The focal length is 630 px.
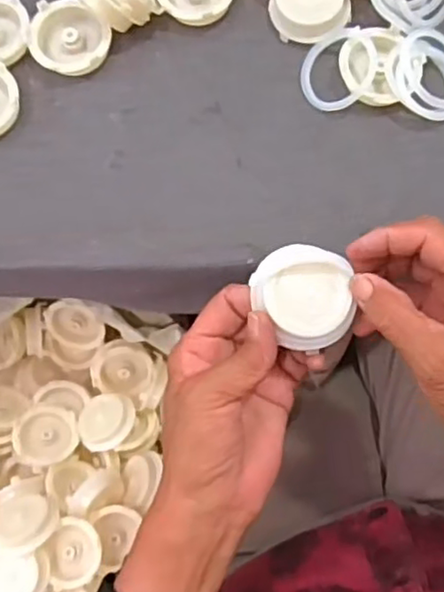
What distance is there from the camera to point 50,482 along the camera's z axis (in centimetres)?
61.4

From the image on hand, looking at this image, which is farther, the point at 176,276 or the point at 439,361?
the point at 176,276

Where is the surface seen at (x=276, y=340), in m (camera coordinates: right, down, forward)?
(0.030, 0.024, 0.336)

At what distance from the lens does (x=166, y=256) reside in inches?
17.15

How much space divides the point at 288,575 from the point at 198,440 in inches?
5.92

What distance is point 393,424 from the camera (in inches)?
20.54

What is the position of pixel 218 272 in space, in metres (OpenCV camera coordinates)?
(0.000, -0.016, 0.432)

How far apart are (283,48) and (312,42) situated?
2.2 cm

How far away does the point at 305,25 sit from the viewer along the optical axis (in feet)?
1.486

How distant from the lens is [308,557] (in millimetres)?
416

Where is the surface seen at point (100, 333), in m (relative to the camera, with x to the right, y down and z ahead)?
(-0.117, 0.038, 0.647)

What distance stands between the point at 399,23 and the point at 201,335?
269 mm

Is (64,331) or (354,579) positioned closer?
(354,579)

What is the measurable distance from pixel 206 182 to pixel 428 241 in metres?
0.181

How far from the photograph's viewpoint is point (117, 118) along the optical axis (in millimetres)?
464

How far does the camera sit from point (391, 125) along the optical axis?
0.429 meters

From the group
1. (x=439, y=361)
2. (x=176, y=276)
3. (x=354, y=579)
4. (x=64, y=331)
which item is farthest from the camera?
(x=64, y=331)

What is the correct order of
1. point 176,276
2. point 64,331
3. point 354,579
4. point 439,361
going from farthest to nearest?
point 64,331 > point 176,276 > point 354,579 > point 439,361

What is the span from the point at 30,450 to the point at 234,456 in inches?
13.88

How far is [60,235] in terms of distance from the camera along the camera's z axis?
1.481ft

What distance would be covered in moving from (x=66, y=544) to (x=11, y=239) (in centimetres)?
28.6

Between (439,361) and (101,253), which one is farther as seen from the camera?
(101,253)

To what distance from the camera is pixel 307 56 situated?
1.477 feet
